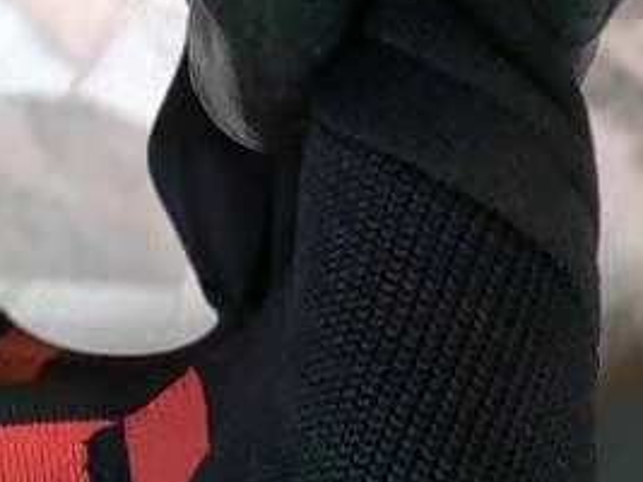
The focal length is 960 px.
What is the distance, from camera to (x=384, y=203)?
0.060m

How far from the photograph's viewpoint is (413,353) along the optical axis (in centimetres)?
5.8

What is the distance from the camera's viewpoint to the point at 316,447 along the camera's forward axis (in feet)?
0.201

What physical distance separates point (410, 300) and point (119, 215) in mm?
1028

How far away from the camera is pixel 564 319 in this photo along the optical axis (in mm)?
62

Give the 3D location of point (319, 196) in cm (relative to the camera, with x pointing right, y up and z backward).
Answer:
(0.0, 0.3, -6.4)

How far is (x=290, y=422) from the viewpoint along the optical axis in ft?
0.208

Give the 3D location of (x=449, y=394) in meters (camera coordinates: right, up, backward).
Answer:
(0.008, -0.009, -0.058)

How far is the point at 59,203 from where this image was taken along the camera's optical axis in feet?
3.417

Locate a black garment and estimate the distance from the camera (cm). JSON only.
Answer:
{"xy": [403, 439], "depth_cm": 5.8}

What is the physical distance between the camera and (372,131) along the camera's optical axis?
0.061 metres

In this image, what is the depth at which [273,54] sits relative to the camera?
0.064 m

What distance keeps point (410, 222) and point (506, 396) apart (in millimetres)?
12
